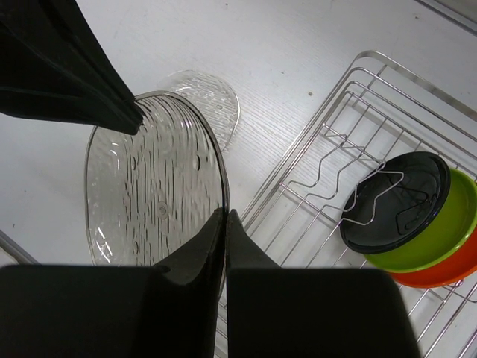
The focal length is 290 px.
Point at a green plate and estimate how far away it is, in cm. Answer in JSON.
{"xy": [446, 234], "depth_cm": 30.5}
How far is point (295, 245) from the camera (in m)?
0.438
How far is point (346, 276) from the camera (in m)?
0.033
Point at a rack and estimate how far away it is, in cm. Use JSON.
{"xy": [381, 113], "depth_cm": 44.2}
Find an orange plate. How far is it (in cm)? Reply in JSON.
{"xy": [457, 266], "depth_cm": 29.3}
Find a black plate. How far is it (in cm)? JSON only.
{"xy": [406, 209], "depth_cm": 33.6}
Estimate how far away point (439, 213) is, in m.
0.320
